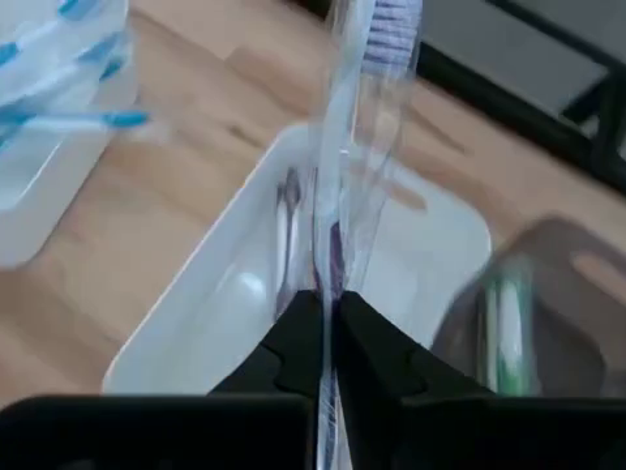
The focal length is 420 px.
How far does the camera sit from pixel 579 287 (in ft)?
1.129

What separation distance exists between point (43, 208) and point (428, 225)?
273 mm

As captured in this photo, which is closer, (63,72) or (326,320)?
(326,320)

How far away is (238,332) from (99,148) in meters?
0.166

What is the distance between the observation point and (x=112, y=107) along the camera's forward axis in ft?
0.899

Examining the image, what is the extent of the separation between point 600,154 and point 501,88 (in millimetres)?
98

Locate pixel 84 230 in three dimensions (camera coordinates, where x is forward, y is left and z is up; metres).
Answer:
(0.288, 0.161, 0.003)

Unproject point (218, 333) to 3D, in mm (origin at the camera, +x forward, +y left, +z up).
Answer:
(281, 64, -66)

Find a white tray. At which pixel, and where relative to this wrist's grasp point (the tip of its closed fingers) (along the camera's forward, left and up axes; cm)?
(260, 282), offset (18.7, 4.1, -1.4)

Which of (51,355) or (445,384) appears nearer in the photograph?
(445,384)

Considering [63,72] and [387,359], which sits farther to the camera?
[63,72]

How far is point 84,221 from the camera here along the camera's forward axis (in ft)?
0.952

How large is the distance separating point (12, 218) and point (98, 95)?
0.091 meters

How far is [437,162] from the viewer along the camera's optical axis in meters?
0.361

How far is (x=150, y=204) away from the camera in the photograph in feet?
0.995

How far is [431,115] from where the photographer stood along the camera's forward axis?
0.377 metres

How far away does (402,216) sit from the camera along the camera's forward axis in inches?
13.29

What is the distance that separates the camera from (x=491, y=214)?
35.3 centimetres
